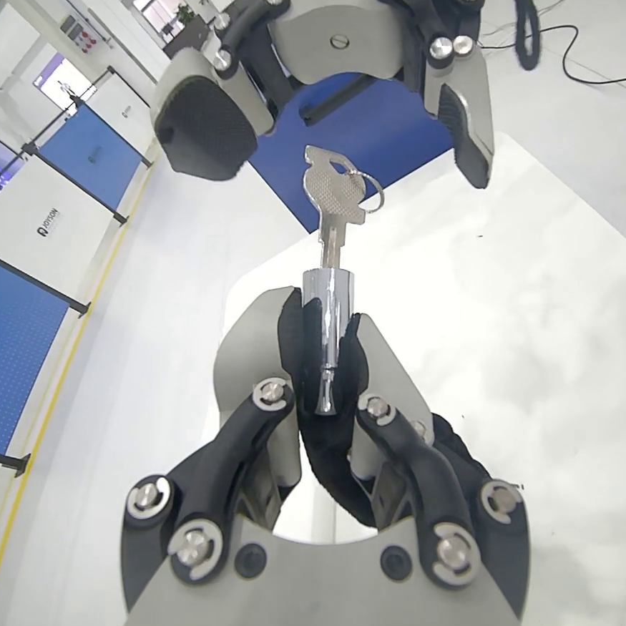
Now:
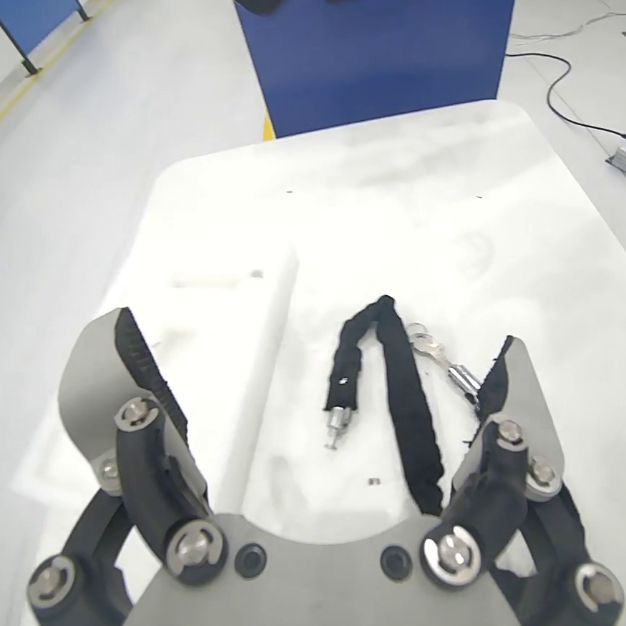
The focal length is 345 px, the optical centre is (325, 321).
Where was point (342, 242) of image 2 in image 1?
[372, 313]
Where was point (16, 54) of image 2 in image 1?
[107, 212]
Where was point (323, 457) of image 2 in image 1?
hidden
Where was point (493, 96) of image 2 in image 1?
hidden
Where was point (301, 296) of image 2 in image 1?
hidden
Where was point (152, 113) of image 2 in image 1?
[217, 224]
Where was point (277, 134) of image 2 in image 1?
[308, 231]
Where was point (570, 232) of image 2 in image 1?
[572, 244]
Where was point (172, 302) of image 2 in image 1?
hidden
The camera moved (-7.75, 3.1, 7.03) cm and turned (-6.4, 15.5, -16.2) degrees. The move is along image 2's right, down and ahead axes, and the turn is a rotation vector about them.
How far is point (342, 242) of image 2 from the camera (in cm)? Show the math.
Same point in image 1: (372, 313)
Lens distortion: small
Without the rotation = (372, 313) rotated by (6.4, -15.5, 16.2) degrees = (285, 275)
Disparity in x = 285 − 342 = -57 px
Pixels from centre = 285 − 325 = -40 px
Depth = (focal length × move right − pixels from centre × move ahead) ÷ disparity = (345 × (-7.75) − (-40) × 7.03) ÷ (-57) = (-2673.75 − (-281.2)) ÷ (-57) = -2392.55 ÷ (-57) = 42.0 cm
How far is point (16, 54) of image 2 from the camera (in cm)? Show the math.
Same point in image 1: (107, 212)
Lens distortion: too large to triangulate
Depth ≈ 284.1 cm
